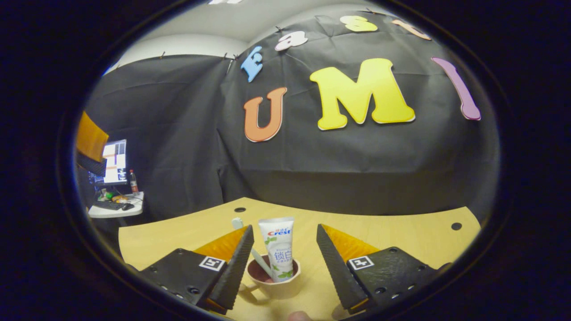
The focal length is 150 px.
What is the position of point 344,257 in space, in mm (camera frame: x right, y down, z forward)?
(40, 74, 73)

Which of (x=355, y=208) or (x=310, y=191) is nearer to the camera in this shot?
(x=355, y=208)

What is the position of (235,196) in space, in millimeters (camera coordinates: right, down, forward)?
(-300, 215, 795)

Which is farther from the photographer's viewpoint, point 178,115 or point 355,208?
point 178,115

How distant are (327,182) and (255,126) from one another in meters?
0.460

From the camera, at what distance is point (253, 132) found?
2.273 feet

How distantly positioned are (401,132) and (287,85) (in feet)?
1.689

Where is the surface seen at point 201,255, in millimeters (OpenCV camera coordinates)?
(-56, 68, 63)

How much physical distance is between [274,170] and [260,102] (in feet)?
1.337

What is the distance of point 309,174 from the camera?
50.5 centimetres

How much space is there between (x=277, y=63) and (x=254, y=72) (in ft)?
0.587

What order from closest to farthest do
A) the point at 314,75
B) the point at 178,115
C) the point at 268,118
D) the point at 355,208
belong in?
the point at 355,208, the point at 314,75, the point at 268,118, the point at 178,115

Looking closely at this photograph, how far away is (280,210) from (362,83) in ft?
2.012

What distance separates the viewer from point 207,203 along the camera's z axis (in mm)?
867

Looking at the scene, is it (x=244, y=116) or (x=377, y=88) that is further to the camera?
(x=244, y=116)

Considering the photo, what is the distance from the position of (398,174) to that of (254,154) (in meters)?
0.603

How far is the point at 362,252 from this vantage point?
7.5 cm

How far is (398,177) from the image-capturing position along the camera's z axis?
12.95 inches

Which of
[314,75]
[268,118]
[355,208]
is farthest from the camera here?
[268,118]

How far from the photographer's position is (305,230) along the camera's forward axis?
1.172ft

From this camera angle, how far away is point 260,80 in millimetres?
675

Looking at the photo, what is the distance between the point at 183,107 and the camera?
2.508ft

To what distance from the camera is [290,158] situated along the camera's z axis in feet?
1.801
